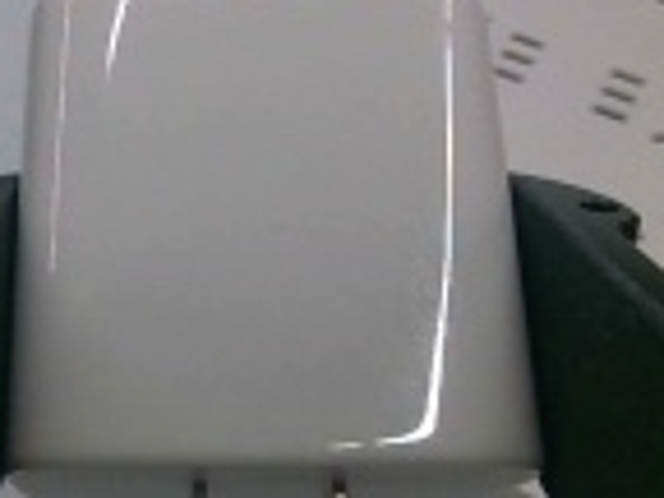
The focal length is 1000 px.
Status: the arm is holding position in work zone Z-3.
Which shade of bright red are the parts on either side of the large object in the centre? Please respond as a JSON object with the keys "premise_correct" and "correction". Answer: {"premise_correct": false, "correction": "The parts on either side are not bright red; they are a very dark green."}
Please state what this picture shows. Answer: The picture shows a close view of a glossy, pale object with rounded edges, situated between two dark parts.
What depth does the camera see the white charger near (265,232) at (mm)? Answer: 87 mm
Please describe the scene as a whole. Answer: A smooth, whitish object with bright reflections along its sides fills most of the view, with a dark part on its left and another on its right. Behind it, a pale surface bears groups of short dark marks at the upper right. The image is somewhat blurred.
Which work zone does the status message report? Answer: The status message reports work zone Z-3.
